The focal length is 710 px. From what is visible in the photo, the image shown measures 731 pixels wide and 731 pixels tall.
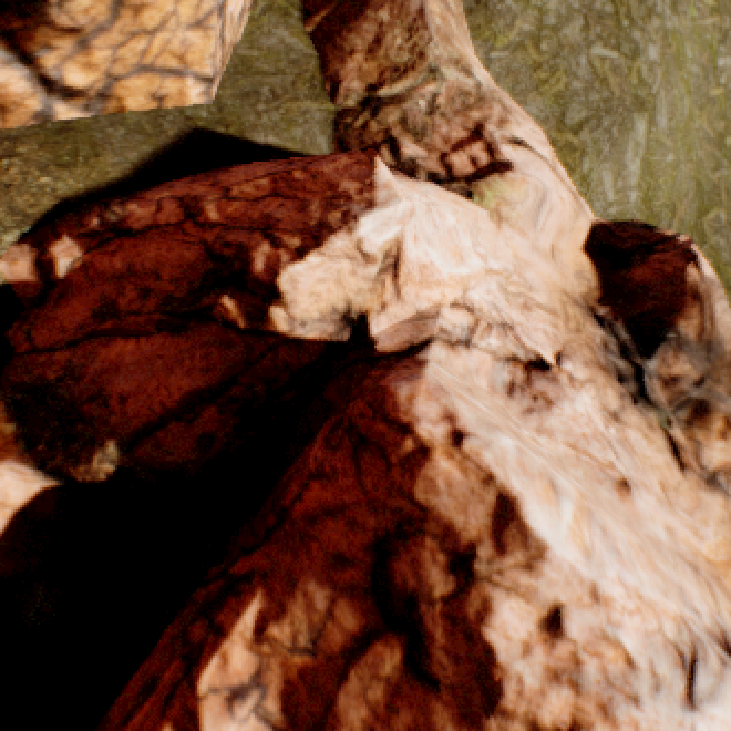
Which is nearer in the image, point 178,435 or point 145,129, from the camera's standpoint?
point 178,435

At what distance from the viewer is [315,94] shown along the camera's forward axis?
56.2 ft

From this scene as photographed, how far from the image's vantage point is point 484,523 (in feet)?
28.2

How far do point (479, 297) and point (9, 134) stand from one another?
9.87 m

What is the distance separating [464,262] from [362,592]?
23.4 ft

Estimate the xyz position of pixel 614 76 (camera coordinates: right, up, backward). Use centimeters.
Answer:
(782, 906, -2046)

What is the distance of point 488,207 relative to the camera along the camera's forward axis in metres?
15.9

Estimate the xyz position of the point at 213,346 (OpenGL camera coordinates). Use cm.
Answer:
(-232, 39, -1138)

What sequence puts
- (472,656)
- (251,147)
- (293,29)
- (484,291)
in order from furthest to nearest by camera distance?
(293,29) → (251,147) → (484,291) → (472,656)

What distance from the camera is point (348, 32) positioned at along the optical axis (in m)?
17.4

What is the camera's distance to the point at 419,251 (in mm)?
12768

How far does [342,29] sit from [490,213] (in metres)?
6.64

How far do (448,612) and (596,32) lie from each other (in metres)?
18.9

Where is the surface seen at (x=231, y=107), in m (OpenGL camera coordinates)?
(-3.17, 6.17, -16.31)

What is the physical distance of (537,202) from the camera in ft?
54.1

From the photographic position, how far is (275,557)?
9722 mm

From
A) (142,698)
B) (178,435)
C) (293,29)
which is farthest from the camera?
(293,29)

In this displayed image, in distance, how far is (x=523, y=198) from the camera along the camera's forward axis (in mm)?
16159

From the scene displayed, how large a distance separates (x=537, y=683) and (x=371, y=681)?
192 centimetres

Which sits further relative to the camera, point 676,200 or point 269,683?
point 676,200

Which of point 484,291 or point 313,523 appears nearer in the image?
point 313,523

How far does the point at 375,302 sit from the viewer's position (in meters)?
12.4

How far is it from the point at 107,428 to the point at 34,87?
715 cm
